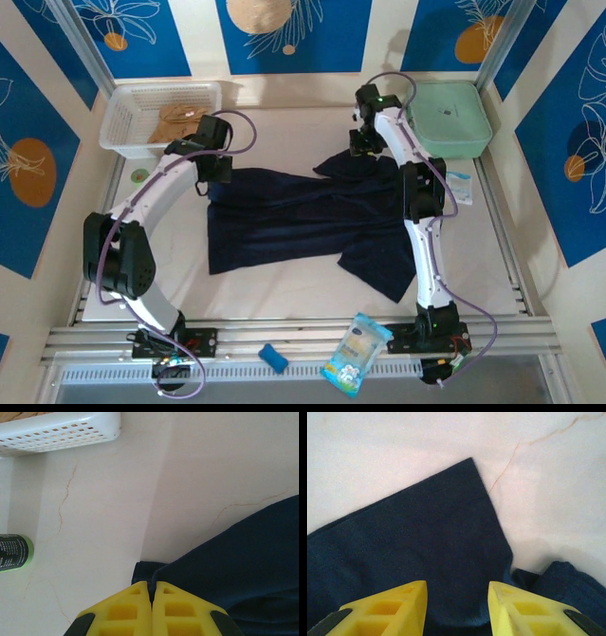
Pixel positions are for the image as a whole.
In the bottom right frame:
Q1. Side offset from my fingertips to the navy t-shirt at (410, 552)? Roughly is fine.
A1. 3 cm left

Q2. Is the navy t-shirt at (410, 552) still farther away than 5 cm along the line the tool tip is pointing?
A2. nope

